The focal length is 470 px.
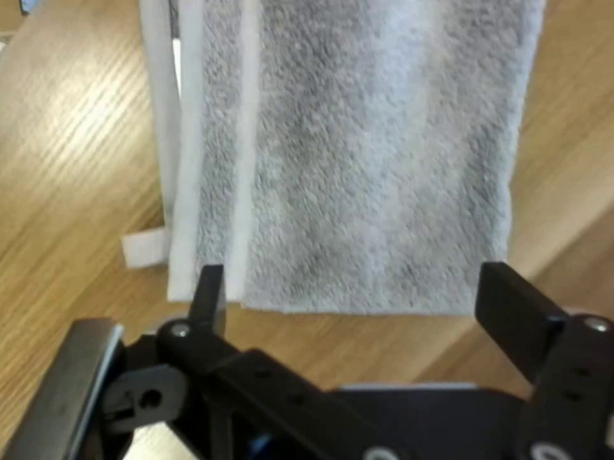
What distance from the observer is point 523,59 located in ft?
0.803

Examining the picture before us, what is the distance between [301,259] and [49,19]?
177mm

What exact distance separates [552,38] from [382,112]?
91 mm

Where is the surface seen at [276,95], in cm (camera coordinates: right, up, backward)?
(-1.6, 6.9, -24.1)

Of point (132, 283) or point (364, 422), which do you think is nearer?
point (364, 422)

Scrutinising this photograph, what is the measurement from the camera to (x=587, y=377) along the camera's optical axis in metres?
0.093

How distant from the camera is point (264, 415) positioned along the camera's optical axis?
8.0cm

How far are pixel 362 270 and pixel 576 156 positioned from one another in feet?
0.421

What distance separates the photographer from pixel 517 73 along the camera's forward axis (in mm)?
246

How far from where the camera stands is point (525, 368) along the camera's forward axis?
0.452 feet

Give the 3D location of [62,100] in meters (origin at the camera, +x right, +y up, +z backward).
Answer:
(-0.127, 0.067, -0.236)

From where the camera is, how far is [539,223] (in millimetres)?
268

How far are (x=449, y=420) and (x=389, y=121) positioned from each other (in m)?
0.184

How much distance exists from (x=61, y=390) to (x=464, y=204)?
222mm

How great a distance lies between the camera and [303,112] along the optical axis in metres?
0.244

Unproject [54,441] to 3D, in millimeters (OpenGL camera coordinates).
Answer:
(-43, -36, -77)

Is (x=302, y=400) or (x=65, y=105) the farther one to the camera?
(x=65, y=105)

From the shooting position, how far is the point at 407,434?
0.084 metres

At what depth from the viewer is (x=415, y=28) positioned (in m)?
0.238
